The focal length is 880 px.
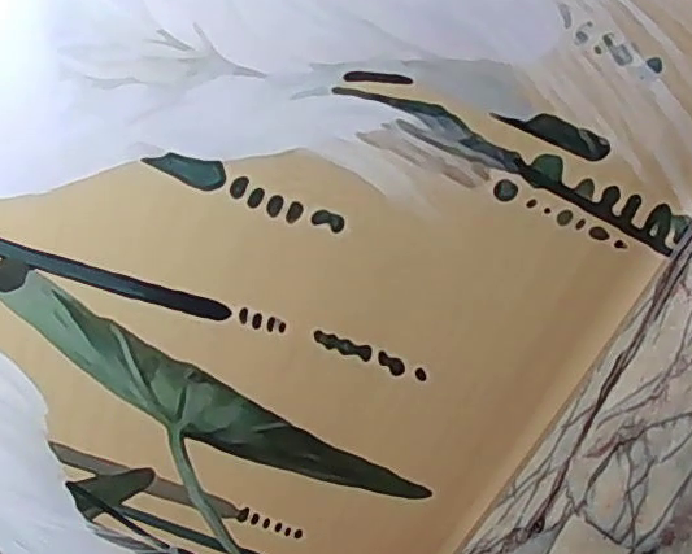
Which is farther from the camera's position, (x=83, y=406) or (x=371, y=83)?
(x=83, y=406)

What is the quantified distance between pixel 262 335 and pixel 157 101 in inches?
6.83

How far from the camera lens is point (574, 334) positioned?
0.563 metres

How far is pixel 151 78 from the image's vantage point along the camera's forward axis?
495mm

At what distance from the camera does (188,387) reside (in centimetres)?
61.3

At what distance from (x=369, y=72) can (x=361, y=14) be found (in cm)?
3.4

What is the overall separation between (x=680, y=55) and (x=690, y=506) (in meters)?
0.251

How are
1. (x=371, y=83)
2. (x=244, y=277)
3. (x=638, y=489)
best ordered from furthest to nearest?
(x=244, y=277) > (x=371, y=83) > (x=638, y=489)

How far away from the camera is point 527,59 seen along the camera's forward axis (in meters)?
0.472

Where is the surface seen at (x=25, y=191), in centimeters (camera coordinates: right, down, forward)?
(-21.1, -5.7, 54.0)

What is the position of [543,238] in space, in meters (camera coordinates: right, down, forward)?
(0.120, -0.024, 0.529)

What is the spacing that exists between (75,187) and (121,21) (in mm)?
114

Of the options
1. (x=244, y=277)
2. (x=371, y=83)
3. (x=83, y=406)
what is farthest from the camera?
(x=83, y=406)

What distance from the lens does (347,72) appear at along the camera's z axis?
0.485 metres

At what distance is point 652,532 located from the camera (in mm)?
403

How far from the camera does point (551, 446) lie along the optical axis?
558 mm

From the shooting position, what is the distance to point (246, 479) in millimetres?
656

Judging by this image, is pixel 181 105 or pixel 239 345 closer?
pixel 181 105

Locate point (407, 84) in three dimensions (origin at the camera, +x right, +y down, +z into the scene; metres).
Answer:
(0.033, -0.108, 0.485)

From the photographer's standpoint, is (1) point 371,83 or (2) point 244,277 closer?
(1) point 371,83

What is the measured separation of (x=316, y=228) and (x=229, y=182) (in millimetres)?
61

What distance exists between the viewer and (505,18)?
1.511 ft

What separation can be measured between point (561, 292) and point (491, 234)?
0.207ft
